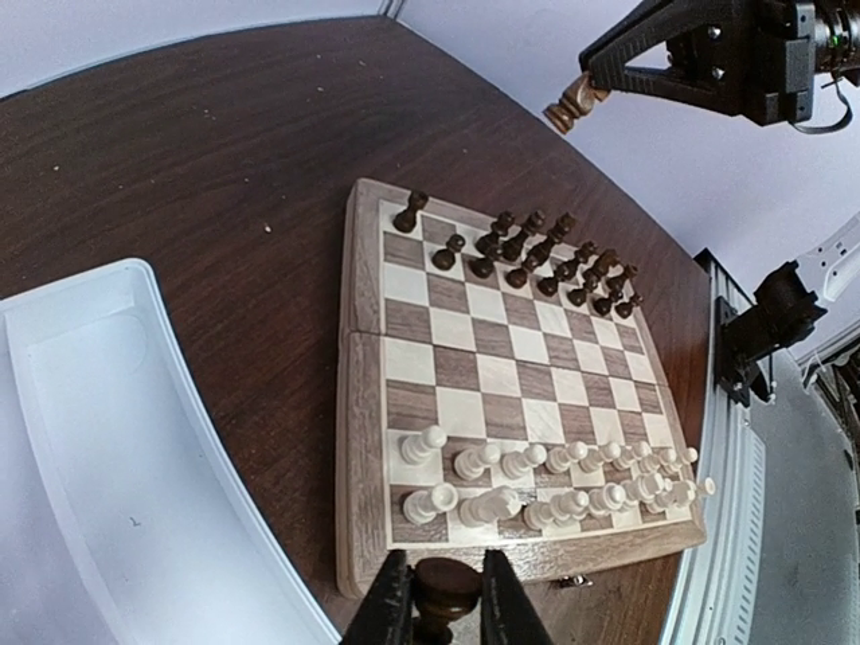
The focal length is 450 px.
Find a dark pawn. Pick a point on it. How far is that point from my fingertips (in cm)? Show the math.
Where the fingertips would meet: pixel (446, 570), depth ~ 9.3 cm
Dark pawn: pixel (405, 222), depth ~ 31.4 cm
Forward = object depth - fingertip depth = 31.4 - 9.3 = 22.1 cm
Right of the fingertips ~ -2.7 cm
Down from the fingertips ~ -13.3 cm
Straight-line distance = sqrt(forward**2 + right**2 + down**2) = sqrt(22.1**2 + (-2.7)**2 + (-13.3)**2) = 25.9 cm
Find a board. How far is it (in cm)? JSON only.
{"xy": [500, 363], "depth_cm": 29.3}
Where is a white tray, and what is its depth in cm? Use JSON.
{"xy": [136, 538], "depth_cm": 16.3}
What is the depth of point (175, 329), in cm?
22.9
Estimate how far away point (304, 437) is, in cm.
23.5
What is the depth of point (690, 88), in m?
0.173
